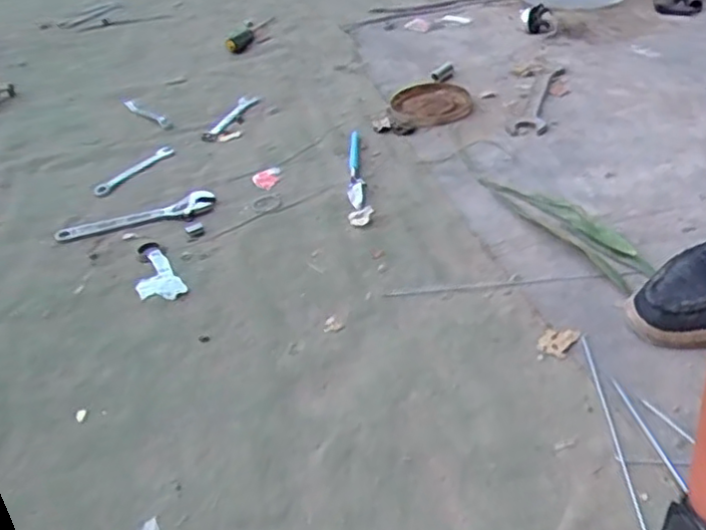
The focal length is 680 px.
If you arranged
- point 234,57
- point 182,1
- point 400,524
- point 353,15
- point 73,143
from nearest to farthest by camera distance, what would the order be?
point 400,524
point 73,143
point 234,57
point 353,15
point 182,1

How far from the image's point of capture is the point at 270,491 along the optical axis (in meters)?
0.53

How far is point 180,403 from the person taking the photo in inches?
24.19

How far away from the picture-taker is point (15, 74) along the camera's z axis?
1.33 metres

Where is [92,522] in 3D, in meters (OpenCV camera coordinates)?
(-0.196, 0.194, 0.522)

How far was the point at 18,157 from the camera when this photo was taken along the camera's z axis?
1.03m

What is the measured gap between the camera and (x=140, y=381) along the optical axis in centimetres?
64.1

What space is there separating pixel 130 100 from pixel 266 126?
0.832ft

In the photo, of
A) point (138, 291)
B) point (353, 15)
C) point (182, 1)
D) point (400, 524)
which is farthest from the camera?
point (182, 1)

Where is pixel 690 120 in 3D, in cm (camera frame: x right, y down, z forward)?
(47.2, -20.2, 92.6)

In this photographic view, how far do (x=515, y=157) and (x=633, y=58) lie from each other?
0.38m

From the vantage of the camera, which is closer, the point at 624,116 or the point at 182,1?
the point at 624,116

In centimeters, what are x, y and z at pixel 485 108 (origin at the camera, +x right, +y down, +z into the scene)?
(20.1, -23.6, 101.6)

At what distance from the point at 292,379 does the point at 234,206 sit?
326 mm

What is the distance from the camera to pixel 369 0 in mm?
1499

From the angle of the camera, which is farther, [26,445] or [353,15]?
[353,15]

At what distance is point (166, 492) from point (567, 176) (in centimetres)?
60.0

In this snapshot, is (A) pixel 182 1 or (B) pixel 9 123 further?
(A) pixel 182 1

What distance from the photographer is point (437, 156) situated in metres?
0.92

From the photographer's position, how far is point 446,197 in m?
0.85

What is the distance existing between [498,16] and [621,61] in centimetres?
33.2

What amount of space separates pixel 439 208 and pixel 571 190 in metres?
0.16

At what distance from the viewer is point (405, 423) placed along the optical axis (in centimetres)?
55.7
